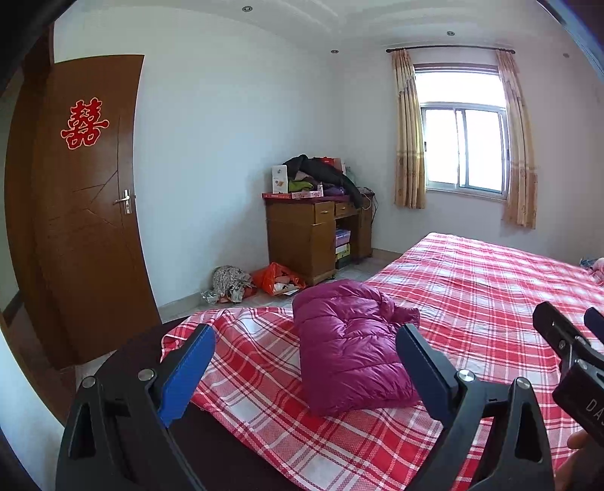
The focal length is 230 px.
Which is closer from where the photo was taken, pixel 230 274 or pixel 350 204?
pixel 230 274

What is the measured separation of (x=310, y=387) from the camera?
31.9cm

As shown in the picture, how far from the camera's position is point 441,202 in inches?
86.26

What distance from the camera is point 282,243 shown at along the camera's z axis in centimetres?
224.0

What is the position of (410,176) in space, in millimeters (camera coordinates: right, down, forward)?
(1164, -917, 2251)

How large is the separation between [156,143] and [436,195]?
2721mm

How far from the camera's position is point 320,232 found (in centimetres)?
202.4

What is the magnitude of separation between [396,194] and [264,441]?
2.647 m

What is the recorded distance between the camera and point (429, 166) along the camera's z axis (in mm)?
2243

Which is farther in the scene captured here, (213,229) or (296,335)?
(213,229)

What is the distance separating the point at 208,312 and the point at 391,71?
3147mm

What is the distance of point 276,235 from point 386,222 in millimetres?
1368

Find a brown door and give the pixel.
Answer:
(87, 212)

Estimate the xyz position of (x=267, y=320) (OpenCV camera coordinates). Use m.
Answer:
(-0.093, 0.154, 0.575)

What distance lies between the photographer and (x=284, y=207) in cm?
210.5

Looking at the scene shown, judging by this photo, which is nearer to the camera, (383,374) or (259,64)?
(383,374)

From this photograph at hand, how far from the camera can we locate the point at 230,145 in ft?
5.987

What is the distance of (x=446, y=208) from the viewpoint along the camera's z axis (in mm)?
2162

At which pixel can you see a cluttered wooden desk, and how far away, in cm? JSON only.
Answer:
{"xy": [310, 234], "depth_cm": 198.7}
